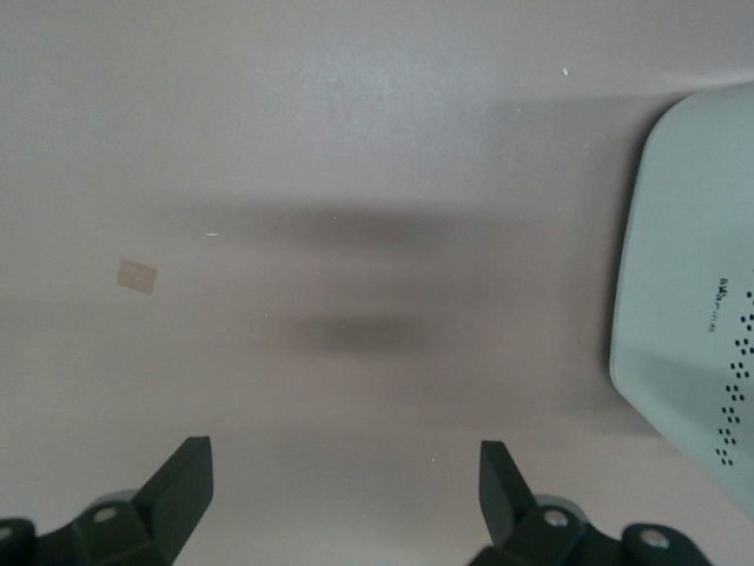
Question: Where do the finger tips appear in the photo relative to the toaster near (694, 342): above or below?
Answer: Below

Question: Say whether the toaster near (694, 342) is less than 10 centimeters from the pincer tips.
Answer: No

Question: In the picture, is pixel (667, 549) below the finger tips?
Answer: Yes

